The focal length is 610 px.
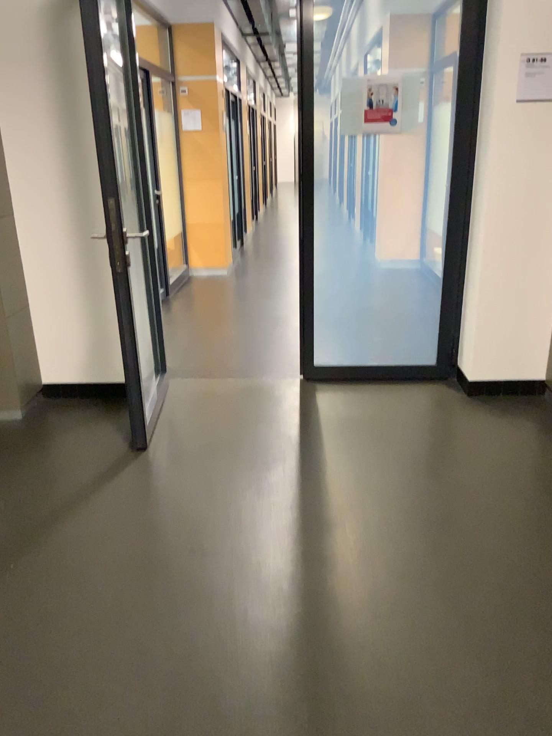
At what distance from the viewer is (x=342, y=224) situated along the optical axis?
3535mm

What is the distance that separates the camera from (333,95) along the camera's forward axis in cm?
333

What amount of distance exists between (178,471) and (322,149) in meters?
1.92

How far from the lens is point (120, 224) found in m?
2.67

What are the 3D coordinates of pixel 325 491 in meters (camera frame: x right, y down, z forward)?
(0.22, 0.58, 2.66)

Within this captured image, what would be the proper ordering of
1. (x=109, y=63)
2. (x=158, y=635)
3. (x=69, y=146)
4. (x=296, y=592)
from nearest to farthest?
(x=158, y=635) → (x=296, y=592) → (x=109, y=63) → (x=69, y=146)

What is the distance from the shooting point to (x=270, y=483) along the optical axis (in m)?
2.75

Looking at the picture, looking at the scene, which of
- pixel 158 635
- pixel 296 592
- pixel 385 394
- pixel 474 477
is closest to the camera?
pixel 158 635

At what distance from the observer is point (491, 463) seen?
2861 mm

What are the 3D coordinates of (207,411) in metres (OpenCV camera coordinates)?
(-0.39, 0.30, 3.53)

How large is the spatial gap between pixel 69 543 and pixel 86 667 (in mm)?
645

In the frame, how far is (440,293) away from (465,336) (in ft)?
1.00

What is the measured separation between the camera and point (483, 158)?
3.31m

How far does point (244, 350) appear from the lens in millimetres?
4539

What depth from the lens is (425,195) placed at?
11.3ft

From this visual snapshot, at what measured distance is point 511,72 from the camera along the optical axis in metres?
3.03

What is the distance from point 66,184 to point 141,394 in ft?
3.90

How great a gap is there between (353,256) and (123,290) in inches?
57.6

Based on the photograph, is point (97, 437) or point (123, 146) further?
point (97, 437)

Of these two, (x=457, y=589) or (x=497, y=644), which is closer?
(x=497, y=644)

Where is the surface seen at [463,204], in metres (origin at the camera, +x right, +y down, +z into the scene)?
(1.06, -0.88, 3.44)

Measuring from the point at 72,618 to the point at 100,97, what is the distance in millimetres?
1974
